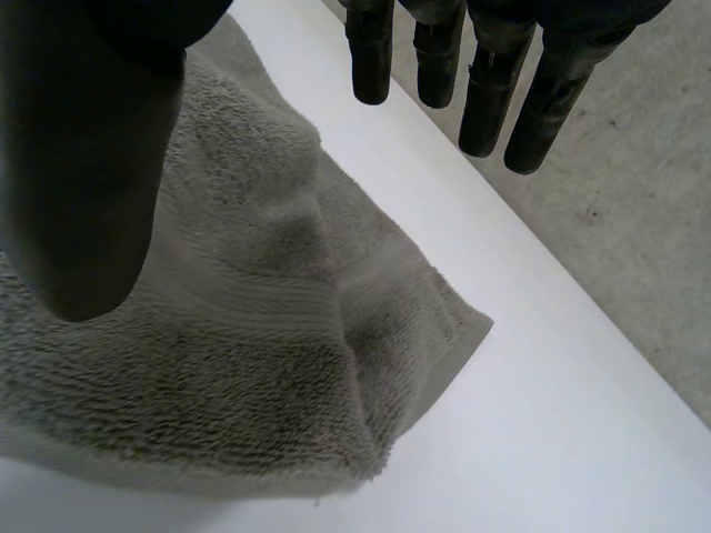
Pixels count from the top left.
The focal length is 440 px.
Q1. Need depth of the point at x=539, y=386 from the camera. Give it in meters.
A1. 0.369 m

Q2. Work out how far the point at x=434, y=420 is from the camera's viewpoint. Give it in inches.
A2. 10.7 in

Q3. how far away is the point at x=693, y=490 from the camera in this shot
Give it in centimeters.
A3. 41.3 cm

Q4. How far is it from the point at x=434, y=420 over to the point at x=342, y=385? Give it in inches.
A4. 4.5 in

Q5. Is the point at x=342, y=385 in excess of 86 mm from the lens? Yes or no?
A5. yes

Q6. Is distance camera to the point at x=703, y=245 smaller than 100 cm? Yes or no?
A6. yes

